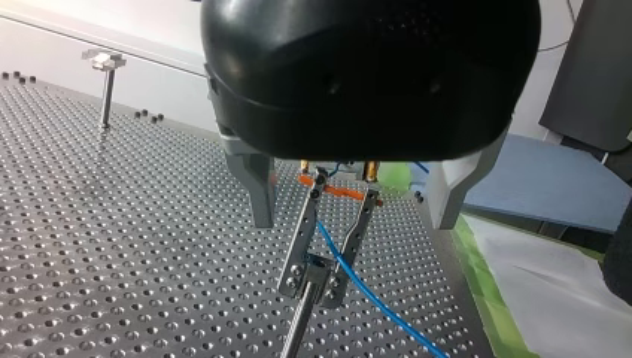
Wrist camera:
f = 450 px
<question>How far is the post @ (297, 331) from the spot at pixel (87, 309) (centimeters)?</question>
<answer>18 cm</answer>
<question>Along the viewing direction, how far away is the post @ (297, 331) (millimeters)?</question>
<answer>226 mm</answer>
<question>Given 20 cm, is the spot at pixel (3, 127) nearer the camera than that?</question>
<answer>no</answer>
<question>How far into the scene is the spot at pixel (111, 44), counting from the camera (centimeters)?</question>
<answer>125 cm</answer>
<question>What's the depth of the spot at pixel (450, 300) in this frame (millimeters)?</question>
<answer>491 mm</answer>
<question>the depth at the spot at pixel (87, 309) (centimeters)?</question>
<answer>32 cm</answer>
